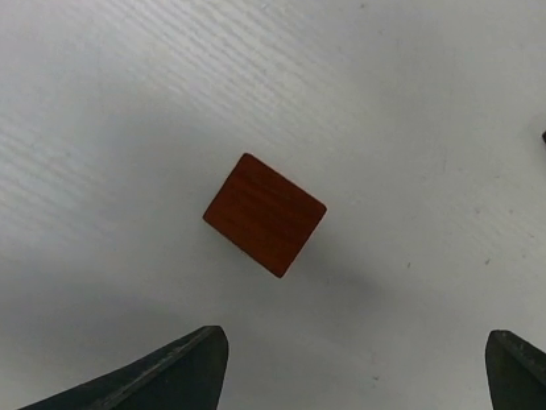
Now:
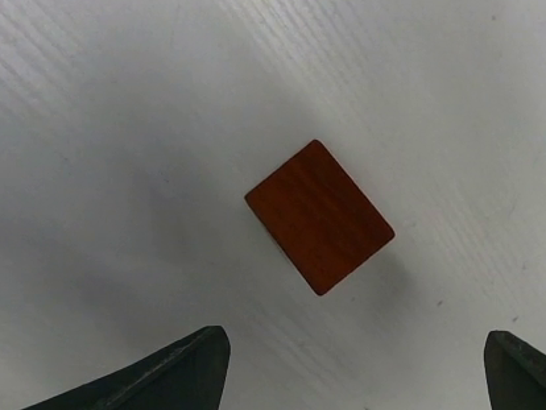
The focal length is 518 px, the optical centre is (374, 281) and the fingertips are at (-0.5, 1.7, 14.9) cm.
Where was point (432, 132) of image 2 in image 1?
[344, 117]
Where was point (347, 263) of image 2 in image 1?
[294, 244]
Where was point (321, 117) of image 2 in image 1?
[244, 134]
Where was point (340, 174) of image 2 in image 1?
[272, 174]
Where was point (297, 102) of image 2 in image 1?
[219, 127]
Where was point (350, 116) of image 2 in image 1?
[268, 125]
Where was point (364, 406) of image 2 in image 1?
[372, 376]
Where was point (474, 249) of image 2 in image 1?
[420, 207]
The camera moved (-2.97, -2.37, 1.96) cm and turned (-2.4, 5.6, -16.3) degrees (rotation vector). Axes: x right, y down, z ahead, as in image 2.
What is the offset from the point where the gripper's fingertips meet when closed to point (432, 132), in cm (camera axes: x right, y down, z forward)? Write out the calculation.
In image 1: (344, 117)
Lens distortion: small
Without the rotation = (344, 117) rotated by (2.4, -5.6, 16.3) degrees = (344, 83)
Parallax in x = 344 - 432 = -88 px
Pixels from centre = 344 - 374 = -30 px
Depth = (focal length * move right - pixels from centre * move ahead) / parallax = (518 * (-2.97) - (-30) * 1.96) / (-88) = (-1538.46 - (-58.8)) / (-88) = -1479.66 / (-88) = 16.8 cm
Right of the camera = (x - centre x) * depth / focal length = (432 - 374) * 16.8 / 518 = 1.9 cm
Down from the camera = (y - centre y) * depth / focal length = (132 - 281) * 16.8 / 518 = -4.8 cm
From the fingertips = (right, down, depth) - fingertips = (1.9, -4.8, 16.8) - (-0.5, 1.7, 14.9) = (2.4, -6.5, 1.9) cm
Is that point where the fingertips would close? no
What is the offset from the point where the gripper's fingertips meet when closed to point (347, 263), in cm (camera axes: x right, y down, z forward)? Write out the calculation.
In image 1: (294, 244)
Lens distortion: small
Without the rotation = (294, 244) rotated by (2.4, -5.6, 16.3) degrees = (259, 193)
Parallax in x = 259 - 347 = -88 px
Pixels from centre = 259 - 374 = -115 px
Depth = (focal length * move right - pixels from centre * move ahead) / parallax = (518 * (-2.97) - (-115) * 1.96) / (-88) = (-1538.46 - (-225.4)) / (-88) = -1313.06 / (-88) = 14.9 cm
Right of the camera = (x - centre x) * depth / focal length = (347 - 374) * 14.9 / 518 = -0.8 cm
Down from the camera = (y - centre y) * depth / focal length = (263 - 281) * 14.9 / 518 = -0.5 cm
From the fingertips = (right, down, depth) - fingertips = (-0.8, -0.5, 14.9) - (-0.5, 1.7, 14.9) = (-0.3, -2.2, 0.0) cm
Is that point where the fingertips would close? no
